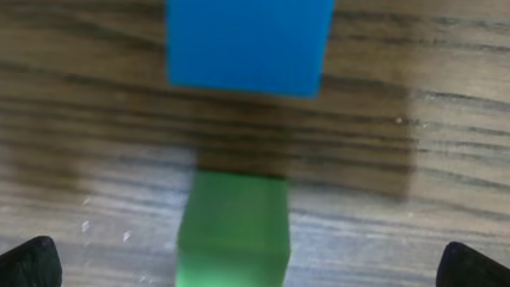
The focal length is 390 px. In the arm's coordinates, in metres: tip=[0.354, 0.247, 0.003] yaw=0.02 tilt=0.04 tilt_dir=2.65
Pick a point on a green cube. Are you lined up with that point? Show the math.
Green cube: at (232, 243)
Spot straight below the gripper: (246, 259)
Gap right in the image ≈ -0.003 m
Gap up in the image ≈ 0.012 m
Image right, in the arm's axes = (cos(yaw), sin(yaw)) = (cos(0.02), sin(0.02)) = (1.000, 0.020)
Image up, in the arm's axes = (-sin(yaw), cos(yaw)) = (-0.020, 1.000)
Move = gap right * image right + gap up * image up = -0.003 * (1.000, 0.020) + 0.012 * (-0.020, 1.000) = (-0.003, 0.012) m
New position = tip + move = (0.354, 0.247) + (-0.003, 0.012) = (0.351, 0.259) m
Distance to move = sqrt((-0.003)^2 + 0.012^2) = 0.012 m
Lined up (within 0.02 m)? 0.012 < 0.02, so yes
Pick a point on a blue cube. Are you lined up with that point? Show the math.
Blue cube: at (253, 2)
Spot straight below the gripper: (246, 259)
Gap right in the image ≈ 0.001 m
Gap up in the image ≈ 0.064 m
Image right, in the arm's axes = (cos(yaw), sin(yaw)) = (cos(0.02), sin(0.02)) = (1.000, 0.020)
Image up, in the arm's axes = (-sin(yaw), cos(yaw)) = (-0.020, 1.000)
Move = gap right * image right + gap up * image up = 0.001 * (1.000, 0.020) + 0.064 * (-0.020, 1.000) = (0.000, 0.064) m
New position = tip + move = (0.354, 0.247) + (0.000, 0.064) = (0.354, 0.311) m
Distance to move = sqrt(0.000^2 + 0.064^2) = 0.064 m
Lined up (within 0.02 m)? 0.064 >= 0.02, so no
